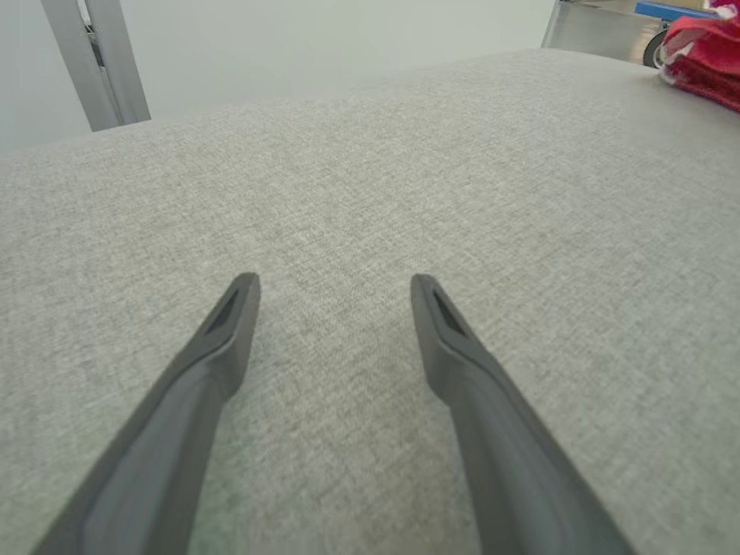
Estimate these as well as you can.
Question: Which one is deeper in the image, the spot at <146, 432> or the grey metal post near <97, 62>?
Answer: grey metal post near <97, 62>

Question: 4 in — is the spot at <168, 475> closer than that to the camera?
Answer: yes

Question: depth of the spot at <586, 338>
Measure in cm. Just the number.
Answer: 11.5

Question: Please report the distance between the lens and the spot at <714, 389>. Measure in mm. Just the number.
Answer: 109

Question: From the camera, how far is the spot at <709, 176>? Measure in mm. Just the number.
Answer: 205

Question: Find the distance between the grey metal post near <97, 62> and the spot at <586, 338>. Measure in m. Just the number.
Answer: 0.552

